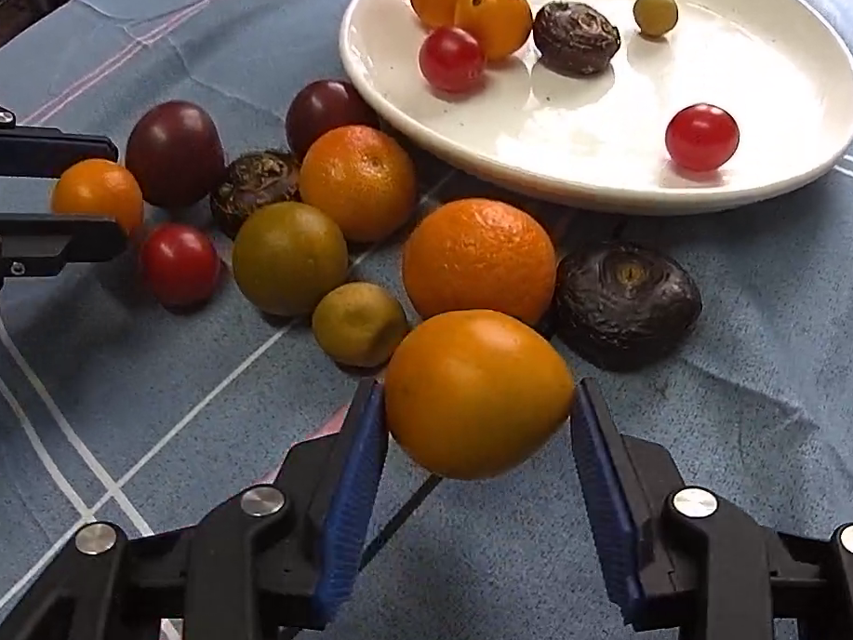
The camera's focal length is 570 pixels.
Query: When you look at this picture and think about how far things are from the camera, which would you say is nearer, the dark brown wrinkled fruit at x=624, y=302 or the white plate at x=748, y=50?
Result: The dark brown wrinkled fruit.
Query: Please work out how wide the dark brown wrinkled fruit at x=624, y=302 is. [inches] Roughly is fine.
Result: Approx. 2 in.
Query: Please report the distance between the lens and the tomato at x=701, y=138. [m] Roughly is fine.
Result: Approx. 0.20 m.
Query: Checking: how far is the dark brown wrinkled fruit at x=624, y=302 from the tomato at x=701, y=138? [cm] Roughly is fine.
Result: Approx. 8 cm.
